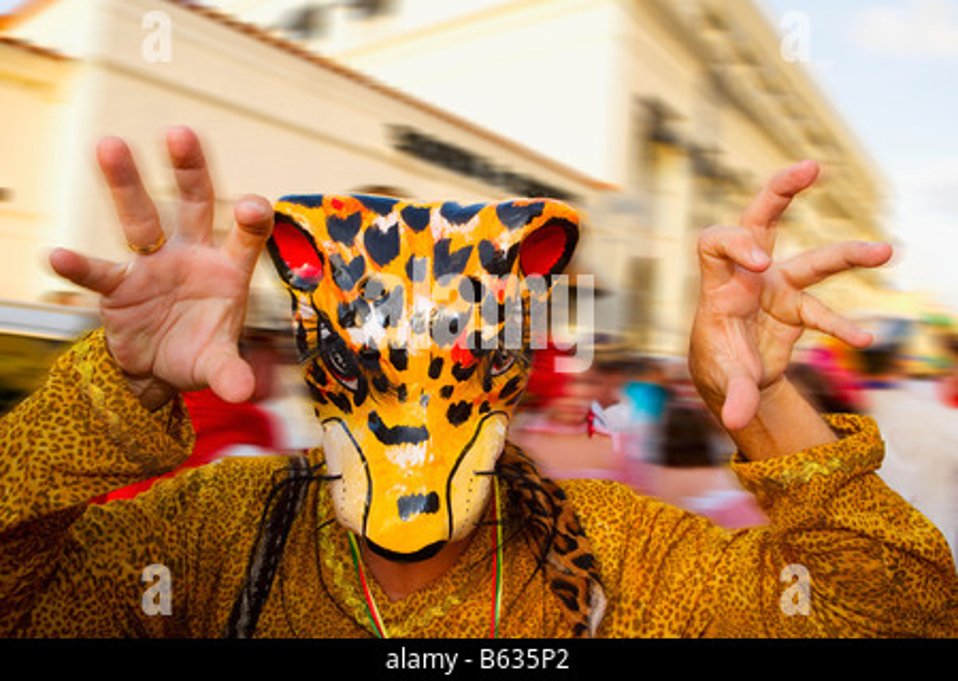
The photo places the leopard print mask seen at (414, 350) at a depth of 72.4 centimetres.
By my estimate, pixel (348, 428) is 73.9 centimetres from the camera.
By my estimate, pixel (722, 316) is 72.4 centimetres from the camera.
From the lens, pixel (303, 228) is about 75.9 centimetres away.
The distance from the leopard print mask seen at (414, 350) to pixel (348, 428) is 8.3 centimetres.
